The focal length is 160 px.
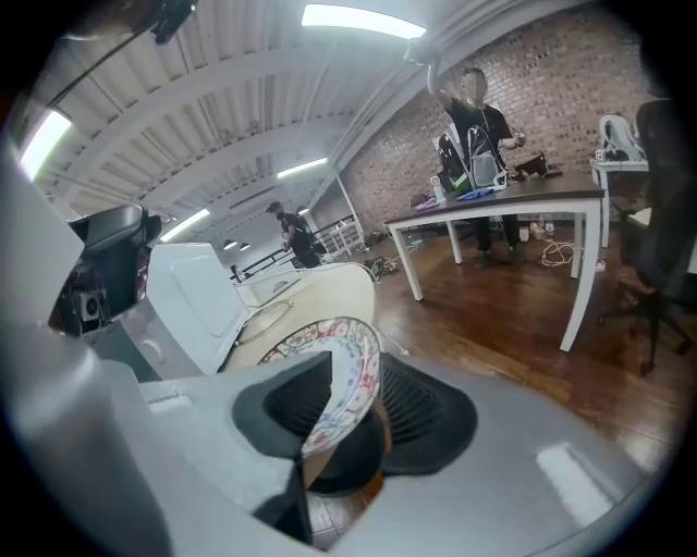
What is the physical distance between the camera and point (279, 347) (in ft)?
0.671

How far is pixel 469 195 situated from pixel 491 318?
28.80 inches

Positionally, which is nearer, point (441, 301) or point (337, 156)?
point (441, 301)

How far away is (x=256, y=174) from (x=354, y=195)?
105.14 inches

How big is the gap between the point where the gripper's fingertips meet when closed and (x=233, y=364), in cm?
27.1

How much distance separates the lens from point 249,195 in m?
3.737

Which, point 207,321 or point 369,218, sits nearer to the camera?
point 207,321

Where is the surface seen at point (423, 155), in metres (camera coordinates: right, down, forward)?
(1.152, -1.987, 2.259)

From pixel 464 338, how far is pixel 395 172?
3.206m

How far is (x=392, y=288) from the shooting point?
171.6 centimetres

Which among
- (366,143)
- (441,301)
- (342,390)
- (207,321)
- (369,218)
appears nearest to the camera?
(342,390)

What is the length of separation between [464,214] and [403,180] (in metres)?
2.788

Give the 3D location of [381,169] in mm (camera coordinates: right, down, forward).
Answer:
(607, -2270, 3160)

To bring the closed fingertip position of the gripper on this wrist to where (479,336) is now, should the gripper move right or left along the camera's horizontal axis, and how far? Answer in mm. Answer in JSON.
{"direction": "right", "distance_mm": 724}

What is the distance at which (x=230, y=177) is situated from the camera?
2.784 metres

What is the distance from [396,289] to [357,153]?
3.568 metres

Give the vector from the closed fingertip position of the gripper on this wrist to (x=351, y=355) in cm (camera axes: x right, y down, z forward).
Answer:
(0.5, 3.2, 5.7)

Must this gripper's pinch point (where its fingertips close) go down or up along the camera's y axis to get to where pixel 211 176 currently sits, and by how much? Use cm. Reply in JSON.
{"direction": "up", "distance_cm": 164.3}

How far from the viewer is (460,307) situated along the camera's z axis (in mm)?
1045

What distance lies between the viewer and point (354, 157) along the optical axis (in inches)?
142.18

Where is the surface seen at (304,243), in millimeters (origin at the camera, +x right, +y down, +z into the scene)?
(-779, -508, 2542)

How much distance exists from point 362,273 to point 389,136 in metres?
3.431

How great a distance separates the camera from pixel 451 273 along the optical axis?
1451mm

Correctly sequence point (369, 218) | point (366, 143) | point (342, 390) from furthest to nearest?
point (369, 218) → point (366, 143) → point (342, 390)

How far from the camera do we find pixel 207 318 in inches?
9.48

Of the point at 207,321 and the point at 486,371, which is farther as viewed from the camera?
the point at 486,371

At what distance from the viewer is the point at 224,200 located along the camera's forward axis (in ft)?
11.140
